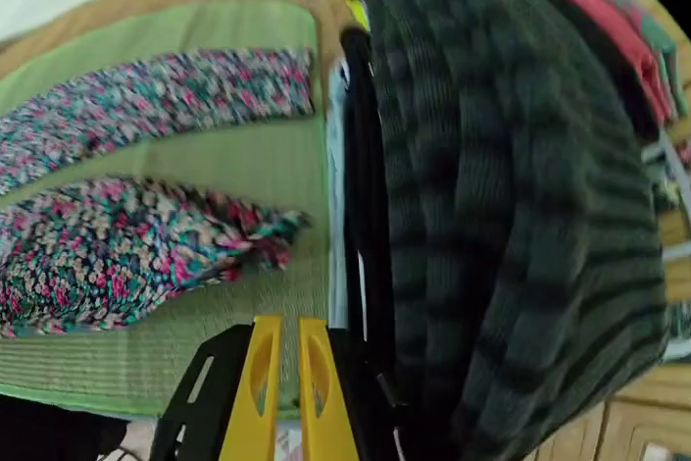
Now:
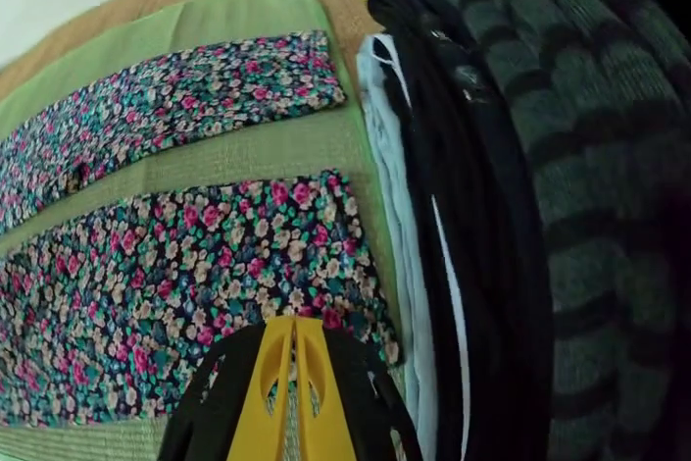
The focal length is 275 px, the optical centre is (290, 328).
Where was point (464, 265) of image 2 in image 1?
[356, 233]
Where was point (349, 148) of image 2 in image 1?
[308, 151]
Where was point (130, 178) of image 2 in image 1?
[135, 154]
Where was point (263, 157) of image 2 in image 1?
[242, 152]
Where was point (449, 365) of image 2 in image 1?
[352, 310]
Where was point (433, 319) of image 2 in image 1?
[345, 277]
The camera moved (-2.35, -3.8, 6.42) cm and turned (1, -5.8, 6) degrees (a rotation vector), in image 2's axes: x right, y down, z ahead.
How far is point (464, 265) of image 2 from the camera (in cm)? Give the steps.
Match in image 1: (356, 233)
Lens distortion: too large to triangulate
Depth ≈ 11.0 cm
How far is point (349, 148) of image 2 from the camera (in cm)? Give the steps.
Match in image 1: (308, 151)
Lens distortion: too large to triangulate
Depth ≈ 20.3 cm
